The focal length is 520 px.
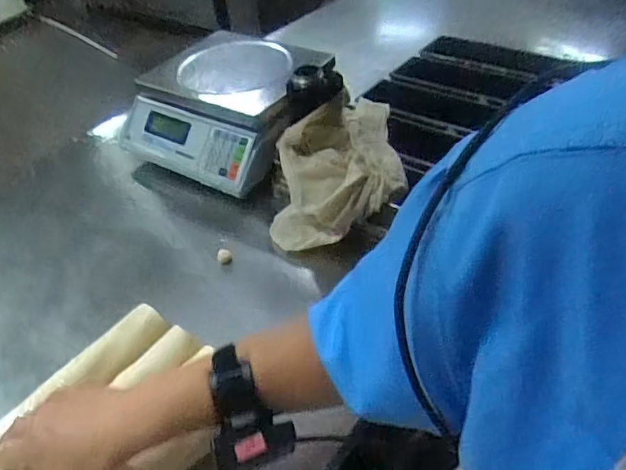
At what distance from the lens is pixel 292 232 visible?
747mm

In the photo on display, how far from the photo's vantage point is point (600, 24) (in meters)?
1.248

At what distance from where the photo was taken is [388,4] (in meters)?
1.358

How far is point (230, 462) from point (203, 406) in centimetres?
5.0

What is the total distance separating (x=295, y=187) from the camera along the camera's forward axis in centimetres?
69.3

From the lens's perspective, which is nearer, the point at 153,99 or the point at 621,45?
the point at 153,99

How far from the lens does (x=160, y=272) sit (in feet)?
2.482

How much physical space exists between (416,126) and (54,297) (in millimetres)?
600

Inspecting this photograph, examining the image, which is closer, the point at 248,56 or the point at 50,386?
the point at 50,386

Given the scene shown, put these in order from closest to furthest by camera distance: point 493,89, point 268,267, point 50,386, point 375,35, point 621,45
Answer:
point 50,386 → point 268,267 → point 493,89 → point 621,45 → point 375,35

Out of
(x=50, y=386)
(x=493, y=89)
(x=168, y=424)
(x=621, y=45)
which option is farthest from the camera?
(x=621, y=45)

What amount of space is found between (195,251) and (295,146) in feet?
0.707

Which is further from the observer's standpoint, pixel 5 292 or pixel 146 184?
pixel 146 184

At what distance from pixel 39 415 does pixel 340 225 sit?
0.405 meters

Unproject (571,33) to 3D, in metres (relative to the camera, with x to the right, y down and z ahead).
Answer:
(0.608, -0.475, 1.232)

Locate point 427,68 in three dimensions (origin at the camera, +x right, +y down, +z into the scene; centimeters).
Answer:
(21.0, -30.6, 96.0)

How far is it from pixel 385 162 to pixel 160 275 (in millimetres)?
361

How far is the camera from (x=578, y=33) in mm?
1228

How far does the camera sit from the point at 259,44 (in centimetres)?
95.0

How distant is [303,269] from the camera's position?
2.416ft

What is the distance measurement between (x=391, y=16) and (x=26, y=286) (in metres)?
1.102

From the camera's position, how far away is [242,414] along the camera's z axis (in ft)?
1.449

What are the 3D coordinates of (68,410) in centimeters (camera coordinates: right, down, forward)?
(-21.6, 15.4, 45.7)
